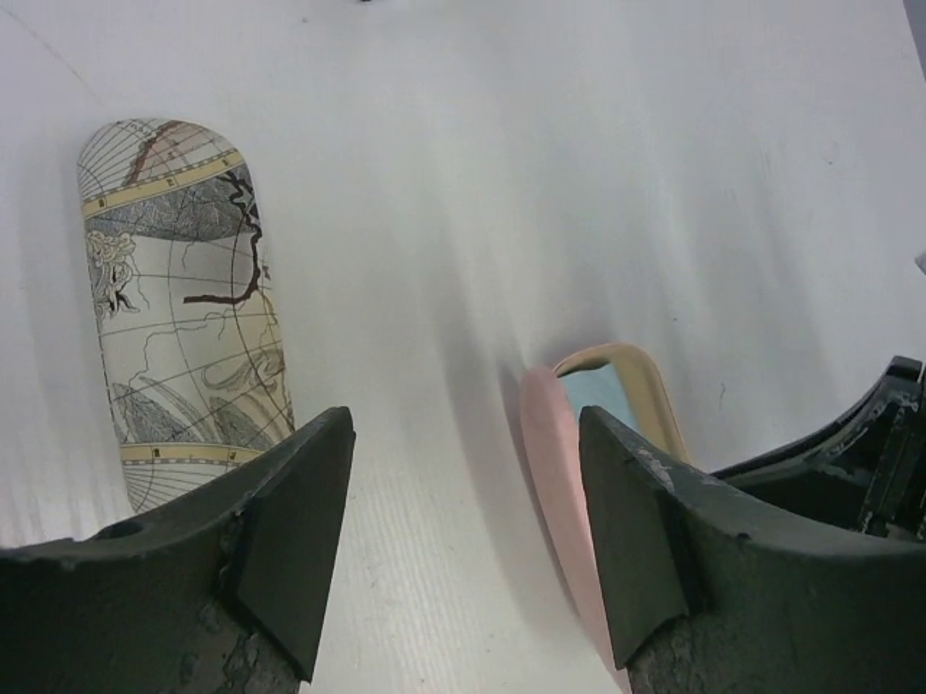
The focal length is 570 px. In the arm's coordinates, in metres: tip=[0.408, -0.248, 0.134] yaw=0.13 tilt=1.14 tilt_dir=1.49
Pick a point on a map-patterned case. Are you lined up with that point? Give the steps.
Map-patterned case: at (194, 367)
Going straight down, the gripper lands at: (357, 439)
Offset right in the picture ~ -0.069 m
Offset up in the picture ~ 0.022 m
Picture right, in the arm's axes = (cos(yaw), sin(yaw)) = (cos(0.13), sin(0.13)) = (0.992, 0.130)
Picture up, in the arm's axes = (-sin(yaw), cos(yaw)) = (-0.130, 0.992)
Move = offset right * picture right + offset up * picture up = -0.069 * (0.992, 0.130) + 0.022 * (-0.130, 0.992) = (-0.071, 0.013) m
Target = tip + move = (0.408, -0.248) + (-0.071, 0.013) = (0.337, -0.235) m
Length of the move = sqrt((-0.071)**2 + 0.013**2) = 0.072 m
Lined up (within 0.02 m)? 0.072 >= 0.02, so no
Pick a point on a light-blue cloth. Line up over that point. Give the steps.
Light-blue cloth: at (596, 386)
Going straight down, the gripper lands at: (357, 439)
Offset right in the picture ~ 0.111 m
Offset up in the picture ~ 0.026 m
Picture right, in the arm's axes = (cos(yaw), sin(yaw)) = (cos(0.13), sin(0.13)) = (0.992, 0.130)
Picture up, in the arm's axes = (-sin(yaw), cos(yaw)) = (-0.130, 0.992)
Move = offset right * picture right + offset up * picture up = 0.111 * (0.992, 0.130) + 0.026 * (-0.130, 0.992) = (0.107, 0.040) m
Target = tip + move = (0.408, -0.248) + (0.107, 0.040) = (0.515, -0.208) m
Length of the move = sqrt(0.107**2 + 0.040**2) = 0.114 m
Already lined up (within 0.02 m)? 0.114 >= 0.02, so no
